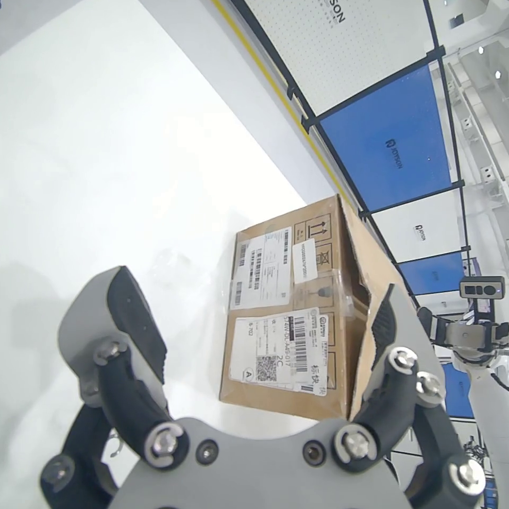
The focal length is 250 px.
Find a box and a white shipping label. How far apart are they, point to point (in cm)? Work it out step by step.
Box: at (307, 274), depth ≈ 28.1 cm
White shipping label: at (260, 282), depth ≈ 32.1 cm
Offset across the image ≈ 5.3 cm
Depth offset = 32.1 − 28.1 = 4.0 cm
Straight-line distance = √(offset across the image² + depth offset²) = √(5.3² + 4.0²) = 6.6 cm
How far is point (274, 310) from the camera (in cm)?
29.4
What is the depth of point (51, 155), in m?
0.21
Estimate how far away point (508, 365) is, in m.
0.44
